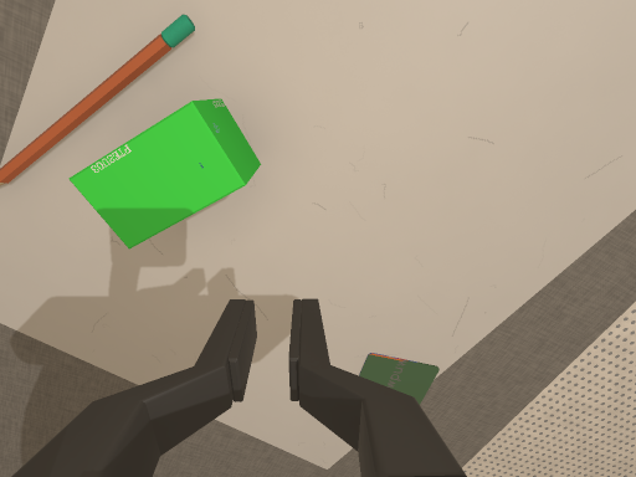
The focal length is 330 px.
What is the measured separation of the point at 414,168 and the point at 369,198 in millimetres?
28

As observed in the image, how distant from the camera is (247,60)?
15.4cm

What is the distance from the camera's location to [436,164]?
0.17 meters

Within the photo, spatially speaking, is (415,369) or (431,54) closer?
(431,54)

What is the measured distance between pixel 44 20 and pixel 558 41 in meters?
0.23

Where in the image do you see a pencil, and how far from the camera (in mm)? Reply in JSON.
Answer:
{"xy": [98, 97], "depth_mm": 154}

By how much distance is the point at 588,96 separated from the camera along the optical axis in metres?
0.16

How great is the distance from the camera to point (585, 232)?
0.19m

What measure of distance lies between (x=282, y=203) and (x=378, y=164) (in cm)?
5.6

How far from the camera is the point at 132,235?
5.60 inches

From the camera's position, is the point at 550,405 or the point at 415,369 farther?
the point at 550,405

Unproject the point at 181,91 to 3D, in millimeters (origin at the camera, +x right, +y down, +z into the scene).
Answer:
(-66, -71, 159)

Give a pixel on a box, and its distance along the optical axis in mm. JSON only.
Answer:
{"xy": [169, 172], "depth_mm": 131}

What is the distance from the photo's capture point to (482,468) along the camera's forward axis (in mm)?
1332

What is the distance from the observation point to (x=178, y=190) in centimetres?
13.4

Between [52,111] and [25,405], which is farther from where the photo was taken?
[25,405]

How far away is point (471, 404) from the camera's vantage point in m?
0.25

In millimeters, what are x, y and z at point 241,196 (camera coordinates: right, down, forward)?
(-42, -23, 181)

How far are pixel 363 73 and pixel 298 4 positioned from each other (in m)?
0.04
